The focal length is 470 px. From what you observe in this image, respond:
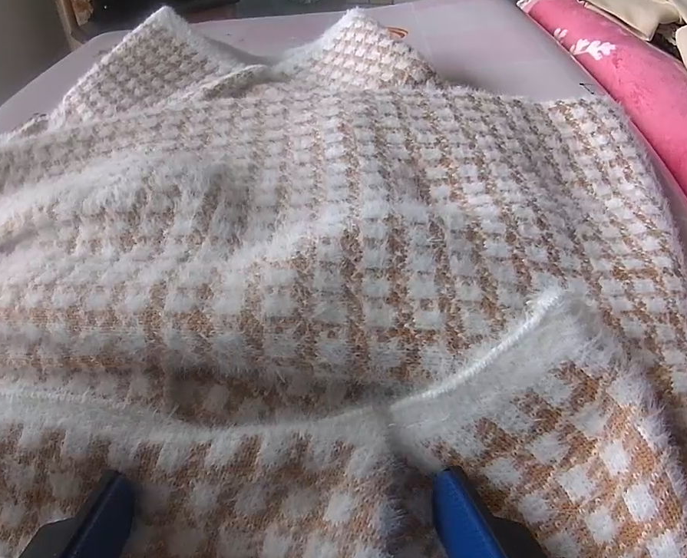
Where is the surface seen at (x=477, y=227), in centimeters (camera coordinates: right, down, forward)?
(4.4, -1.8, 15.2)

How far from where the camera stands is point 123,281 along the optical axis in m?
0.132

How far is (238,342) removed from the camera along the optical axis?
11.7cm

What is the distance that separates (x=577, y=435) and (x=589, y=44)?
1.390ft

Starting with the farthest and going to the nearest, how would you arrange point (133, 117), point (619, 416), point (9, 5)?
1. point (9, 5)
2. point (133, 117)
3. point (619, 416)

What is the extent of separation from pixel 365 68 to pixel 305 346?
0.220 metres

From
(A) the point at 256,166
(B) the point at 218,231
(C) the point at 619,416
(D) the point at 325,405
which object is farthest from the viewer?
(A) the point at 256,166

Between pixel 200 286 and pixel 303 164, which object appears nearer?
pixel 200 286

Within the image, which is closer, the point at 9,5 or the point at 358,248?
the point at 358,248

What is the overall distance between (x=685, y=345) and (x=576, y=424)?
58mm

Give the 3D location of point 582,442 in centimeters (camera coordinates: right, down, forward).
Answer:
(6.0, 3.7, 10.1)

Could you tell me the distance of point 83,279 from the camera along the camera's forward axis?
0.436 ft

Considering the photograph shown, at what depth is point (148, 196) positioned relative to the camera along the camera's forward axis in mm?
161

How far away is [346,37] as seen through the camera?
298mm

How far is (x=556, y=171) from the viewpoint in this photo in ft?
0.628

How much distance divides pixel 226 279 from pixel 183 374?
1.17 inches

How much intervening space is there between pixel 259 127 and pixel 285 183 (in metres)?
0.050

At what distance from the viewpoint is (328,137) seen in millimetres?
198

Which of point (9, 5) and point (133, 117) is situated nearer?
point (133, 117)

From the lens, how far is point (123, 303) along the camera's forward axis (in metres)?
0.122

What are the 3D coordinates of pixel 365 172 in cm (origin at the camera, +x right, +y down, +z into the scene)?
(0.9, -4.2, 18.1)

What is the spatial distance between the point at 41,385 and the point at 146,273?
4.7 centimetres

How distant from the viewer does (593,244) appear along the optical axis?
156 millimetres
